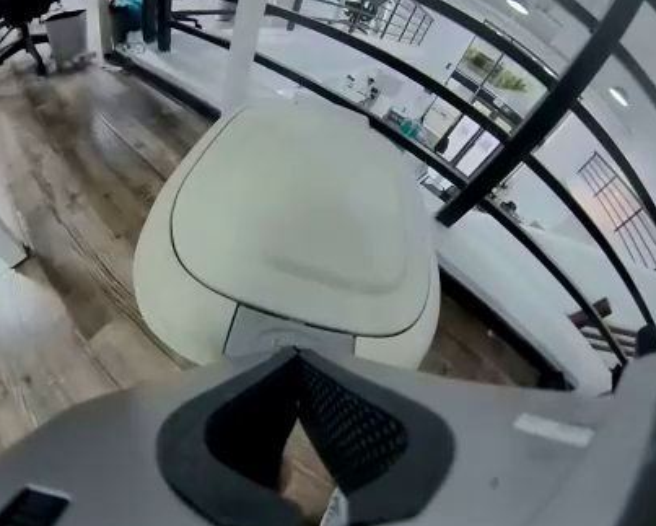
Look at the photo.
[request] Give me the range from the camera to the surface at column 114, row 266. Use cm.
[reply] Maybe 43.2cm.
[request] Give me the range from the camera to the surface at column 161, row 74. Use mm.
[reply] Depth: 688mm.
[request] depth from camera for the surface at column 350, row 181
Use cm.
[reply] About 18.5cm from the camera.
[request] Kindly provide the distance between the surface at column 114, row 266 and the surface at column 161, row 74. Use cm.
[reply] That's roughly 85.7cm.
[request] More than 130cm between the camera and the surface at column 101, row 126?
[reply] No.
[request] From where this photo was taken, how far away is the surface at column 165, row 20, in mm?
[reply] 617mm from the camera.
